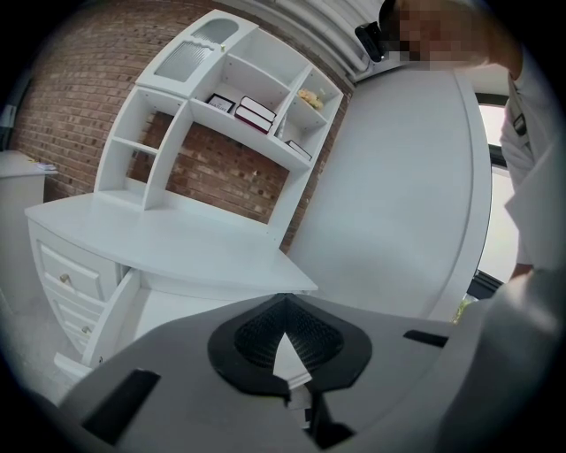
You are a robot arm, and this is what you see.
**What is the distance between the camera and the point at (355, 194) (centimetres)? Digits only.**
81.9

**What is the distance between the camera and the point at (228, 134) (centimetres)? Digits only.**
64.2

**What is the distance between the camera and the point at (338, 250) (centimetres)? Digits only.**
82.8

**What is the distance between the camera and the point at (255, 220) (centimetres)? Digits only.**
89.9

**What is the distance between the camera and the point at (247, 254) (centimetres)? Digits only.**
51.8

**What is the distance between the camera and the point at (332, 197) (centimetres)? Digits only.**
96.1

